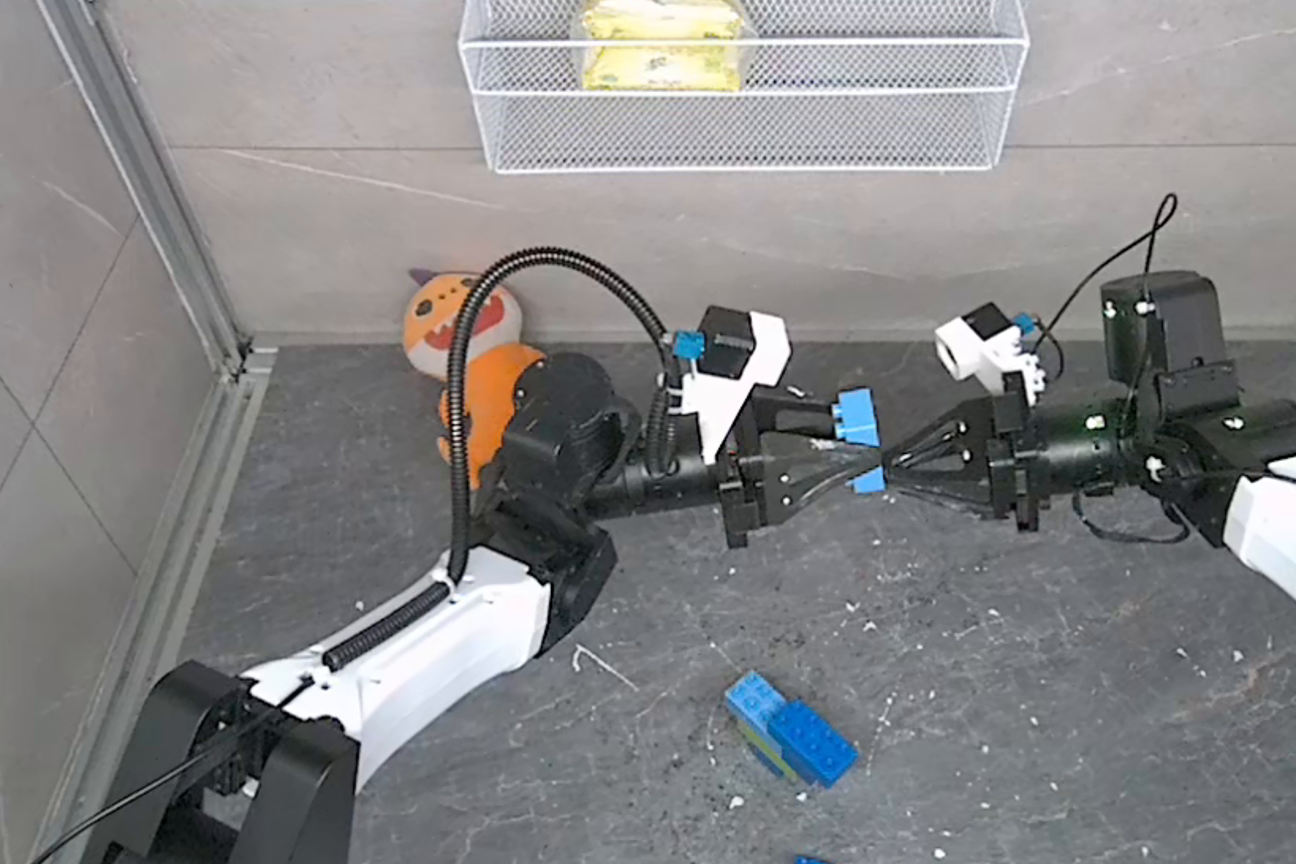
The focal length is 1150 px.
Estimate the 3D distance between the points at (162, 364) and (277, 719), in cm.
81.7
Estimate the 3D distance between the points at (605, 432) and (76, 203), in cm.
63.2
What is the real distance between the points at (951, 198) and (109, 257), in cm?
79.5
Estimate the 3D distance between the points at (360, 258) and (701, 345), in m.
0.662
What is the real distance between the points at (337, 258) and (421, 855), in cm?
60.6
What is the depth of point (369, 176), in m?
1.113
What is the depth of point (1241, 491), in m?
0.598
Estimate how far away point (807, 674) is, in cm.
98.5
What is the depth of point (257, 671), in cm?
50.9
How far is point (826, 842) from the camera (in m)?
0.889
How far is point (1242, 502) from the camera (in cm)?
59.9
